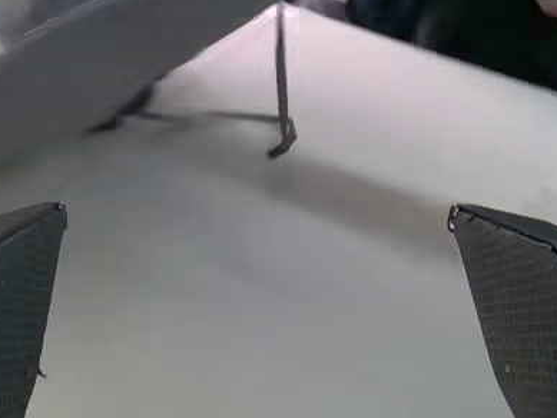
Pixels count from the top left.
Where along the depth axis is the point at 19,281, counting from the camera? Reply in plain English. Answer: The z-distance from the camera to the point at 19,281 is 7.7 centimetres.
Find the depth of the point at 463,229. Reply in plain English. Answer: The point at 463,229 lies at roughly 10.6 centimetres from the camera.
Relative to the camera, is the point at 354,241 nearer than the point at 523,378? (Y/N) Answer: N
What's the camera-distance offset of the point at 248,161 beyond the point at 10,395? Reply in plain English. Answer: From the viewpoint, the point at 248,161 is farther than the point at 10,395 by approximately 36.8 centimetres.
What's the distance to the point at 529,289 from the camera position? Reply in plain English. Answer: The point at 529,289 sits 8.6 centimetres from the camera.
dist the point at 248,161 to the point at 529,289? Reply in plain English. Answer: In the real scene, the point at 248,161 and the point at 529,289 are separated by 36.4 centimetres, point to point.
